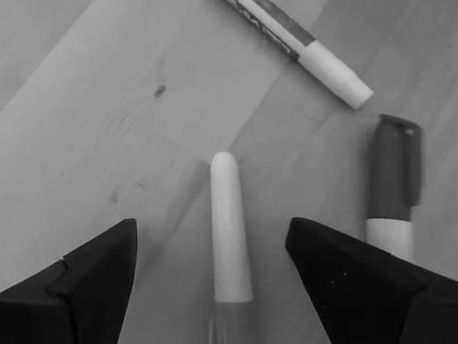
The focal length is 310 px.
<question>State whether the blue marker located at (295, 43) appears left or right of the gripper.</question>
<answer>right</answer>
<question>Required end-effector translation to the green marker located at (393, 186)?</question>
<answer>right 1.8 inches, up 0.9 inches, back 0.8 inches</answer>
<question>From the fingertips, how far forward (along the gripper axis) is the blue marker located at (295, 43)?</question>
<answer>0.2 inches</answer>
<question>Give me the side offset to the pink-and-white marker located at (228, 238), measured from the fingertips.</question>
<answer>right 0.1 inches</answer>
